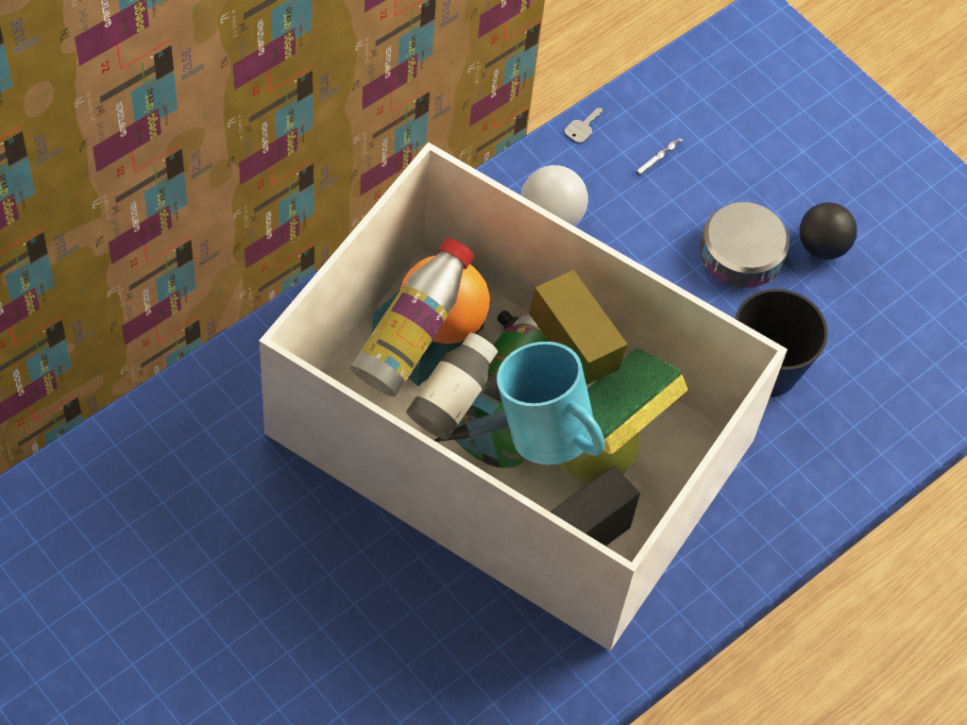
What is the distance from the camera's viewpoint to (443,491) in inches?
71.93

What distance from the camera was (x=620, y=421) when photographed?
1835 mm

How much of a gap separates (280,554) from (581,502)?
0.908 feet

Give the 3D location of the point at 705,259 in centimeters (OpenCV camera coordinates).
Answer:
(21.9, -10.2, 207.4)

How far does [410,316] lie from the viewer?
5.992ft

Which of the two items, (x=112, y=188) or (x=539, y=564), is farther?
(x=112, y=188)

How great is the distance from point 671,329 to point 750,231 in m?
0.202

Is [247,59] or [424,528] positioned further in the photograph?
[247,59]

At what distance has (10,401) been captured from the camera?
8.294 feet

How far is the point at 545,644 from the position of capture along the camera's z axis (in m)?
1.874

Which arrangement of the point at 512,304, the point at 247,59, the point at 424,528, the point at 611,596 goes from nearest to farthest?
the point at 611,596 < the point at 424,528 < the point at 512,304 < the point at 247,59

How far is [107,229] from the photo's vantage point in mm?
2396

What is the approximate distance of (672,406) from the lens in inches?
78.79

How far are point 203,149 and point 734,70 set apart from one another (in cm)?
62.0

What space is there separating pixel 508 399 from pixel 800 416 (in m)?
0.365

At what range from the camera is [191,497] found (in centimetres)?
192.4

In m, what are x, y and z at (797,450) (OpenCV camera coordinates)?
(0.297, 0.083, 1.989)

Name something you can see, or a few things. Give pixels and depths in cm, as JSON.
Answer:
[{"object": "box", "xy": [602, 507], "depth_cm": 186.1}, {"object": "sponge", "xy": [633, 396], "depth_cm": 185.2}]
